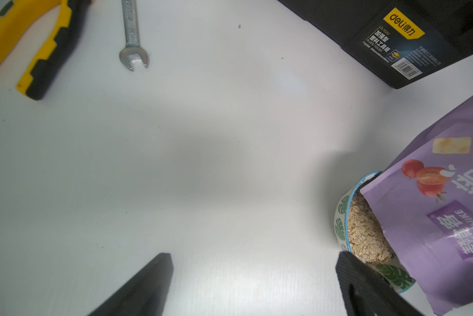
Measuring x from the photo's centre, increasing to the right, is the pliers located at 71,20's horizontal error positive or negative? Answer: negative
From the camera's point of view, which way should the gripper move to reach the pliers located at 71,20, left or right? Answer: left
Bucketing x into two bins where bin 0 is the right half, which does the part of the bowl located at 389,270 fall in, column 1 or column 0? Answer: column 0
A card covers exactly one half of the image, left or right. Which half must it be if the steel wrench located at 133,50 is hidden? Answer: left
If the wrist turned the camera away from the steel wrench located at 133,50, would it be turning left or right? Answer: right
